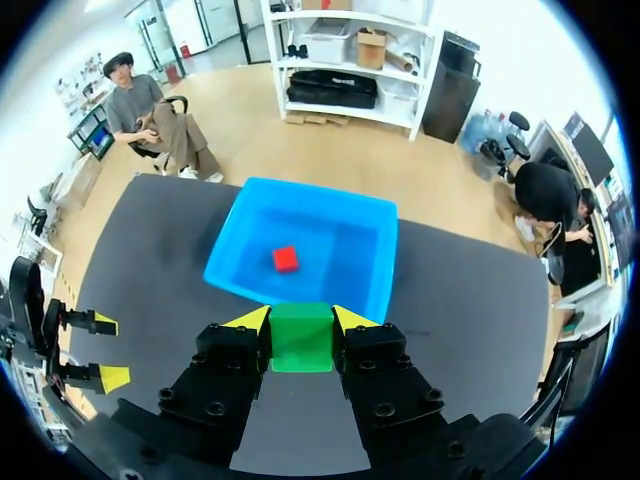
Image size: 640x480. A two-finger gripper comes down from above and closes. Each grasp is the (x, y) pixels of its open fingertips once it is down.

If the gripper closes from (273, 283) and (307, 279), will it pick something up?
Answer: No

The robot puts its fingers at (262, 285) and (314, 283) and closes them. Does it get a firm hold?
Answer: No

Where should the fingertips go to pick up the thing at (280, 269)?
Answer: [[271, 267], [304, 258]]

